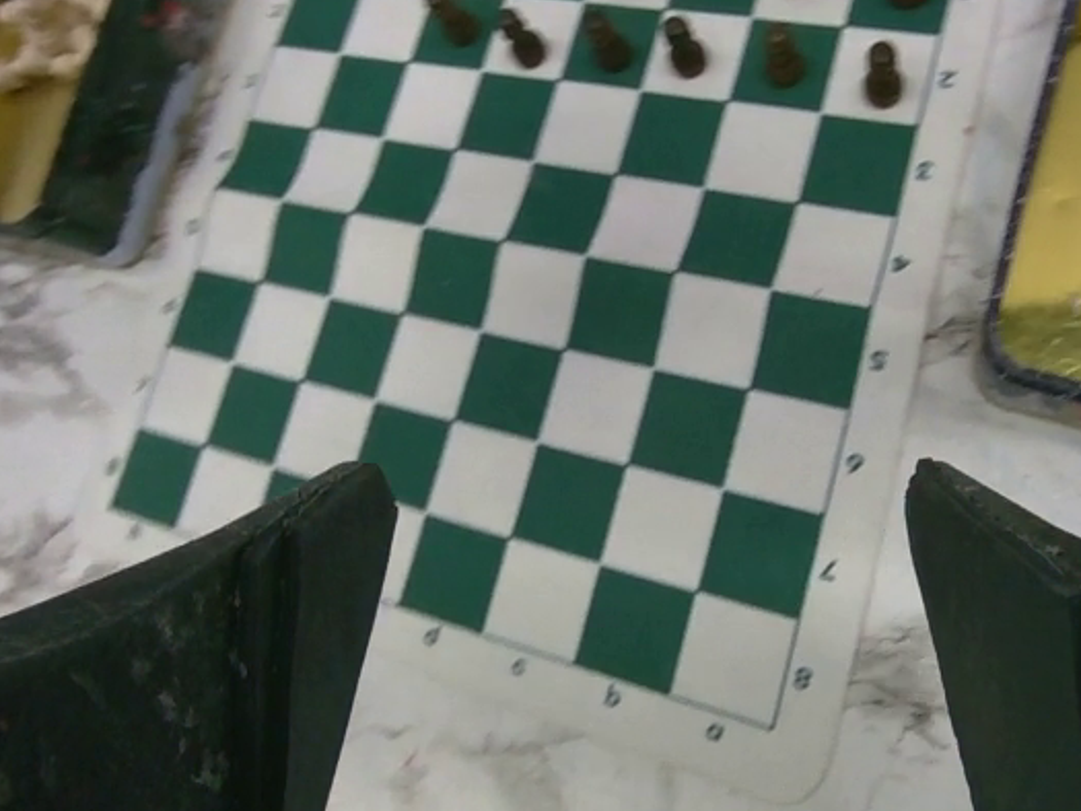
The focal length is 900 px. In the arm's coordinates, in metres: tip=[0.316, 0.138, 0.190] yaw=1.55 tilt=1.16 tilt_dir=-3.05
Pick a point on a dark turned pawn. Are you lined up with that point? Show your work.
Dark turned pawn: pixel (880, 56)
Spot straight below the gripper: (789, 555)
Gap right in the picture ~ 0.043 m
Gap up in the picture ~ 0.167 m
Picture right, in the arm's axes = (cos(yaw), sin(yaw)) = (cos(1.55), sin(1.55)) = (0.021, 1.000)
Picture up, in the arm's axes = (-sin(yaw), cos(yaw)) = (-1.000, 0.021)
Move = gap right * picture right + gap up * picture up = 0.043 * (0.021, 1.000) + 0.167 * (-1.000, 0.021) = (-0.166, 0.047) m
Goal = tip + move = (0.316, 0.138) + (-0.166, 0.047) = (0.150, 0.185) m
Length of the move = sqrt((-0.166)**2 + 0.047**2) = 0.173 m
Lined up (within 0.02 m)? 0.173 >= 0.02, so no
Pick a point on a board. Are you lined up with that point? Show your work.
Board: pixel (559, 291)
Spot straight below the gripper: (789, 555)
Gap right in the picture ~ -0.086 m
Gap up in the picture ~ 0.103 m
Picture right, in the arm's axes = (cos(yaw), sin(yaw)) = (cos(1.55), sin(1.55)) = (0.021, 1.000)
Picture up, in the arm's axes = (-sin(yaw), cos(yaw)) = (-1.000, 0.021)
Move = gap right * picture right + gap up * picture up = -0.086 * (0.021, 1.000) + 0.103 * (-1.000, 0.021) = (-0.105, -0.084) m
Goal = tip + move = (0.316, 0.138) + (-0.105, -0.084) = (0.211, 0.054) m
Length of the move = sqrt((-0.105)**2 + (-0.084)**2) = 0.134 m
Lined up (within 0.02 m)? 0.134 >= 0.02, so no
